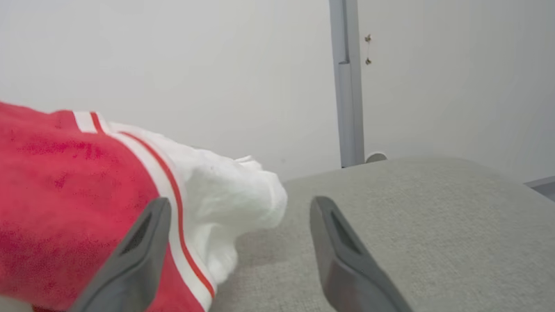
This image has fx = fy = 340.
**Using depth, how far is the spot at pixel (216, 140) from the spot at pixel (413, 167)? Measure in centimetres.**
29.1 centimetres

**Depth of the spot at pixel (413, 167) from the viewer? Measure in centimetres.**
43.5 centimetres

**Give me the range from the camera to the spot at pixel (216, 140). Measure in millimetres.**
557 millimetres

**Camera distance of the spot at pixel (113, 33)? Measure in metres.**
0.461 metres

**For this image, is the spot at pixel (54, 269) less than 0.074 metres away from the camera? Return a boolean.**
false

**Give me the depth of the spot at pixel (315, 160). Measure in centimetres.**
61.4 centimetres

